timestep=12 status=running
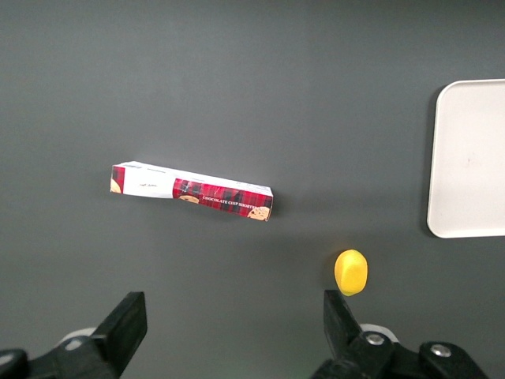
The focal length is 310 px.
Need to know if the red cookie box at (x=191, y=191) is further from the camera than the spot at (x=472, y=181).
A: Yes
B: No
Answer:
B
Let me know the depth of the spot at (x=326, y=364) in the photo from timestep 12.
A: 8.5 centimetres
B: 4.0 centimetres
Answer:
A
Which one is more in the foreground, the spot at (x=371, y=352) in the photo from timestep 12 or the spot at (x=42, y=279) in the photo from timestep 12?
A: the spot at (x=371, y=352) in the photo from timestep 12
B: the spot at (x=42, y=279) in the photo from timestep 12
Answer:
A
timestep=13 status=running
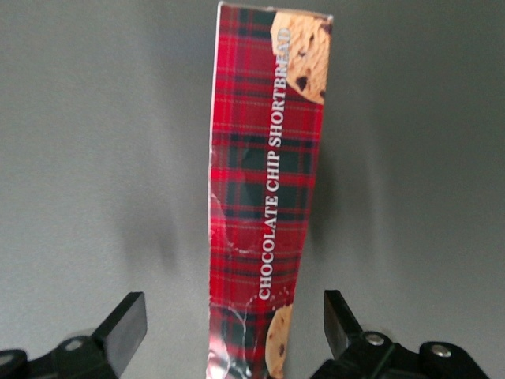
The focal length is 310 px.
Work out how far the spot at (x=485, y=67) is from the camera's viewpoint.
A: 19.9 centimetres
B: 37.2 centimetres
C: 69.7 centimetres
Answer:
A
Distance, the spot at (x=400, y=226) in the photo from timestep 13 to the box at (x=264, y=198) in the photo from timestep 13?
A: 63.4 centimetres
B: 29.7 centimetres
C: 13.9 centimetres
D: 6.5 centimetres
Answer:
C
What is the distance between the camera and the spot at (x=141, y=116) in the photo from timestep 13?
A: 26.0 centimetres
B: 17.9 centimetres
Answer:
B
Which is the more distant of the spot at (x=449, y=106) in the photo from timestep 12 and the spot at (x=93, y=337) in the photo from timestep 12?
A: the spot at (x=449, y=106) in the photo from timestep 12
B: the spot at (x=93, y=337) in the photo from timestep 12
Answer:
A
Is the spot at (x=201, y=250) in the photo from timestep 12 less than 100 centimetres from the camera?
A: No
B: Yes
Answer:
B
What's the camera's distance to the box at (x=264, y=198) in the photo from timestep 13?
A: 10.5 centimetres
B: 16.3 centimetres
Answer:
A
